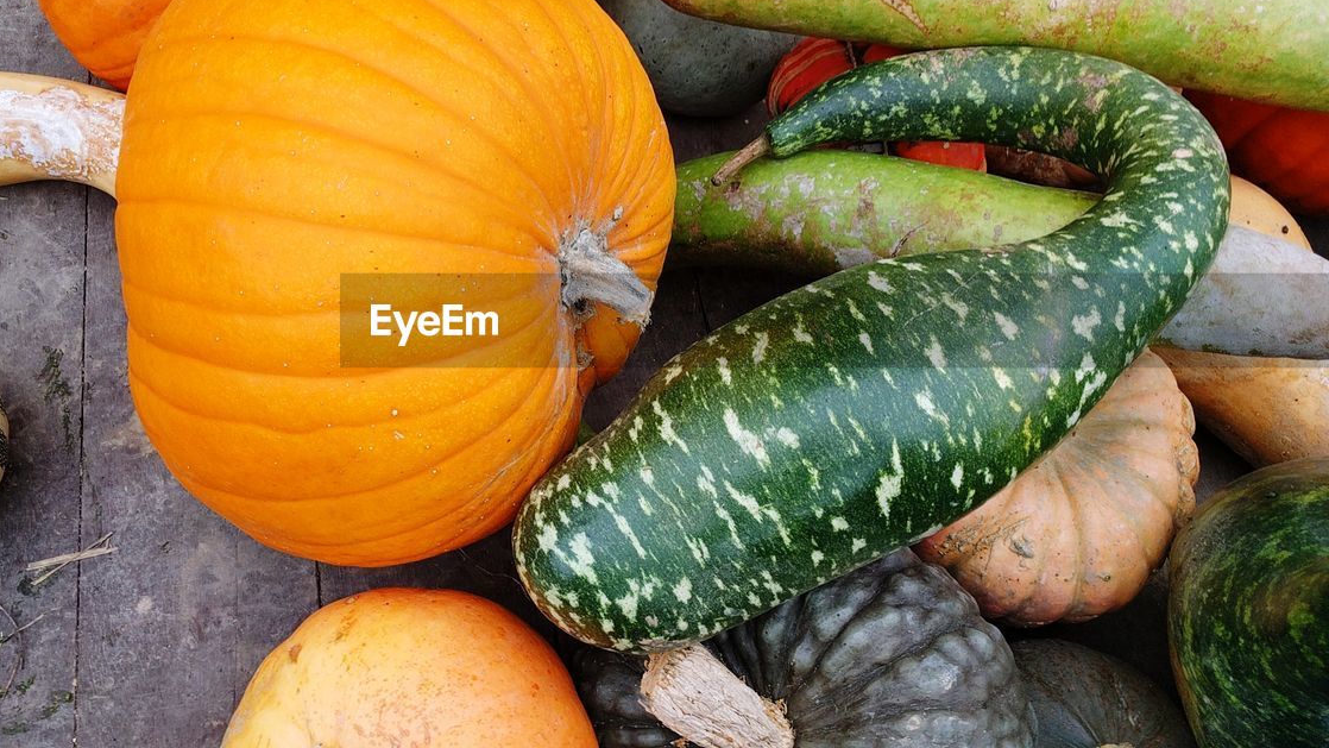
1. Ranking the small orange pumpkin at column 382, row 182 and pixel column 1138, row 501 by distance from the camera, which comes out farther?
pixel column 1138, row 501
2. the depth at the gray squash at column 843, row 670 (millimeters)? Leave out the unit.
552
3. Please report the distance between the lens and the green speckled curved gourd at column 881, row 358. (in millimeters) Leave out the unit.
514
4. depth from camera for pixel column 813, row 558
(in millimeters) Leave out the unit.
522
